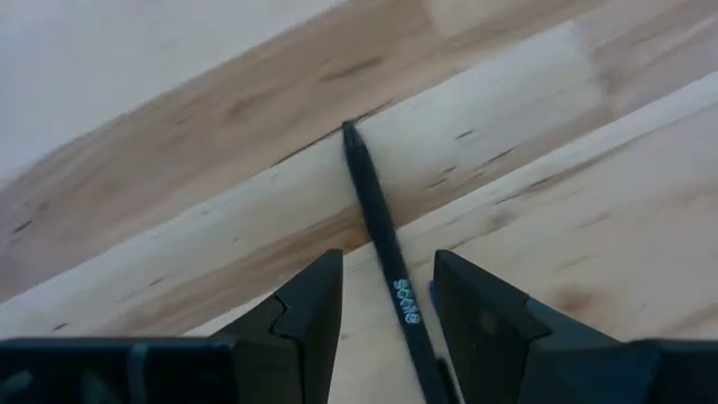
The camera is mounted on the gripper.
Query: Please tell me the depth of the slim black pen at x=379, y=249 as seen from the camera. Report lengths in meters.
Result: approx. 0.143 m
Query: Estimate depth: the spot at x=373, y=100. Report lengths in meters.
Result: approx. 0.142 m
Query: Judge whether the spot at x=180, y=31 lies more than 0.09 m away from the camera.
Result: yes
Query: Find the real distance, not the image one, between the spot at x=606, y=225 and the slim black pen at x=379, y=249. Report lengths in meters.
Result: approx. 0.094 m
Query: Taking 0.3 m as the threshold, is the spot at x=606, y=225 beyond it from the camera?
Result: no
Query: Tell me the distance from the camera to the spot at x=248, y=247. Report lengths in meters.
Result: approx. 0.146 m
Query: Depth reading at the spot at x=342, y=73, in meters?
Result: approx. 0.141 m
